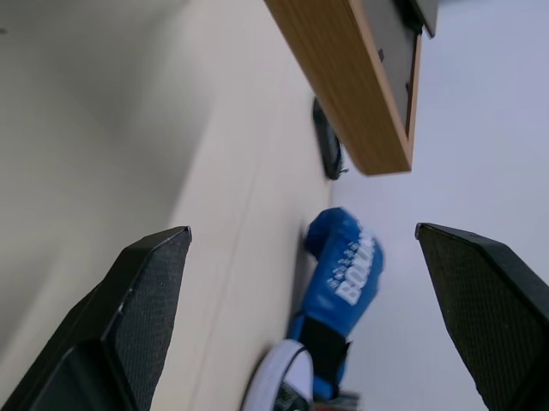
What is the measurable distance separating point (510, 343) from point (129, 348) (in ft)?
0.235

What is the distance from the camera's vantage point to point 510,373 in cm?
6.3

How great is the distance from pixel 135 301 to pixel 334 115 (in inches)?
4.02

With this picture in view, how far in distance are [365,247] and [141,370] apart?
43.3 cm

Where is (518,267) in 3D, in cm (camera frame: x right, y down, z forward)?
(5.0, 1.3, 6.7)

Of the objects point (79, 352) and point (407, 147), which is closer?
point (79, 352)

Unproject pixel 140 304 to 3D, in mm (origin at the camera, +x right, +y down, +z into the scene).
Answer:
(-26, 20, 66)

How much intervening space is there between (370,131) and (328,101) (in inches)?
0.91

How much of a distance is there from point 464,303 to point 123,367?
0.074 meters

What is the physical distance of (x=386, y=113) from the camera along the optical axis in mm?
129

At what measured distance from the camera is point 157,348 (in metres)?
0.076

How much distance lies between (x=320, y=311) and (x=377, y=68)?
1.155 ft

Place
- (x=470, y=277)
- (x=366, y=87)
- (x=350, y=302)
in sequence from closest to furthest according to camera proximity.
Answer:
(x=470, y=277)
(x=366, y=87)
(x=350, y=302)

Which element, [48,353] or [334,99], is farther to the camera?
[334,99]

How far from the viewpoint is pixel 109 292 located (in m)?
0.063

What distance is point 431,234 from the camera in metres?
0.097

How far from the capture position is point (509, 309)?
63 mm

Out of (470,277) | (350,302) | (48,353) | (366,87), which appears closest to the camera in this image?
(48,353)

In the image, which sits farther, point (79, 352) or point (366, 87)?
point (366, 87)

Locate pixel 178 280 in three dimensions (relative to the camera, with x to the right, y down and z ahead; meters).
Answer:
(-0.026, 0.021, 0.095)

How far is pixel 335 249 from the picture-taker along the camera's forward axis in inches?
17.76

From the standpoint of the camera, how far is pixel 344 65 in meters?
0.115

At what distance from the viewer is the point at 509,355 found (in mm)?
63
